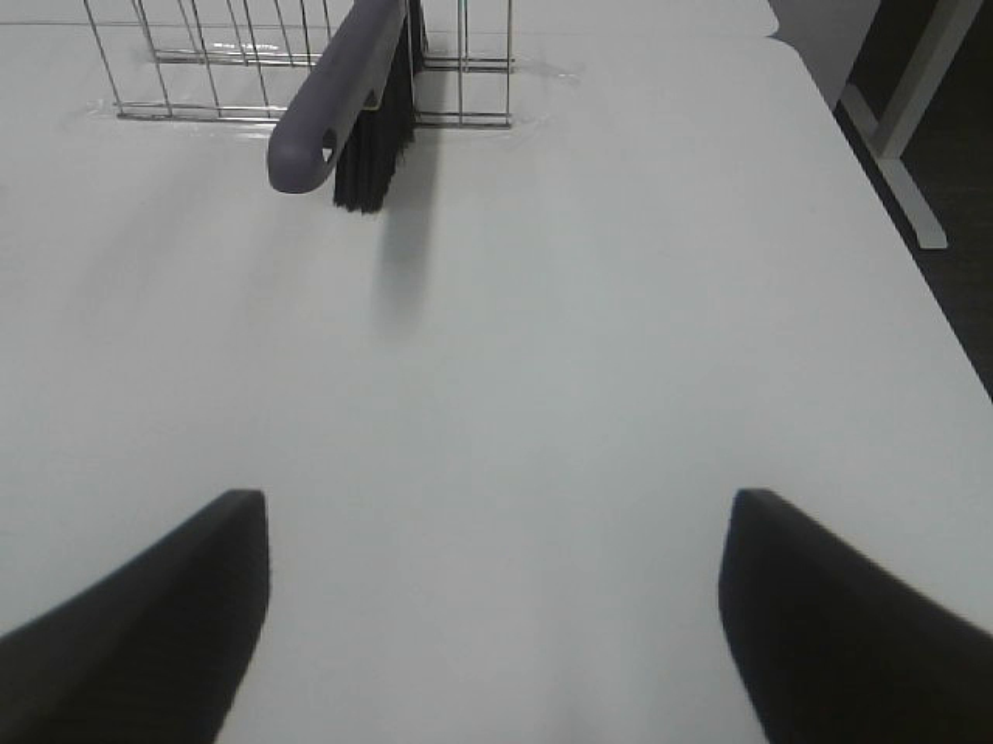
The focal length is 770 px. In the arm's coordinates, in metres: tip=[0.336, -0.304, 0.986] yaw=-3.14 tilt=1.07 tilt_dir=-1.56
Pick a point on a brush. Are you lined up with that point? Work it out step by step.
Brush: pixel (332, 109)
Where the gripper would land if lowered straight down: below the image
Error right in the image ≈ -0.078 m
Error up in the image ≈ 0.283 m
Image right, in the arm's axes = (cos(yaw), sin(yaw)) = (cos(-3.14), sin(-3.14)) = (-1.000, -0.002)
Image up, in the arm's axes = (-sin(yaw), cos(yaw)) = (0.002, -1.000)
Move = error right * image right + error up * image up = -0.078 * (-1.000, -0.002) + 0.283 * (0.002, -1.000) = (0.079, -0.283) m
New position = tip + move = (0.336, -0.304) + (0.079, -0.283) = (0.415, -0.587) m
Distance to move = sqrt(0.079^2 + (-0.283)^2) = 0.294 m
Lined up (within 0.02 m)? 0.294 >= 0.02, so no
